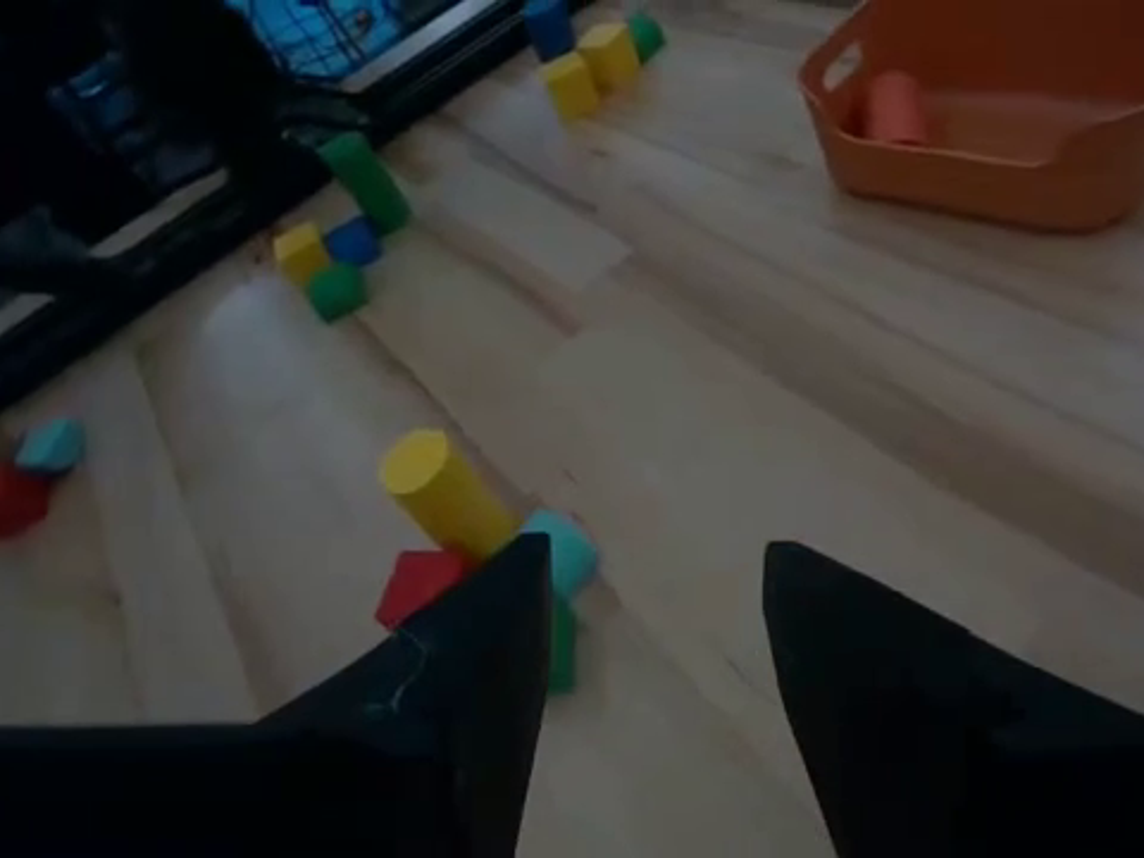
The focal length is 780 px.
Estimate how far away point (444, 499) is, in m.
0.29
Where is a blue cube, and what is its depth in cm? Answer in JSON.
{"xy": [351, 239], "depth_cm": 51.5}
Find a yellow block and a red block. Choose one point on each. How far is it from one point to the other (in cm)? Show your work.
Yellow block: at (430, 477), depth ≈ 27.9 cm
Red block: at (430, 570), depth ≈ 29.0 cm
Difference across the image ≈ 3.6 cm
Depth difference = 29.0 − 27.9 = 1.1 cm
Distance = √(difference across the image² + depth difference²) = √(3.6² + 1.1²) = 3.8 cm
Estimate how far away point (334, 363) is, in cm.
45.8
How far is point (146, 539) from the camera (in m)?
0.41
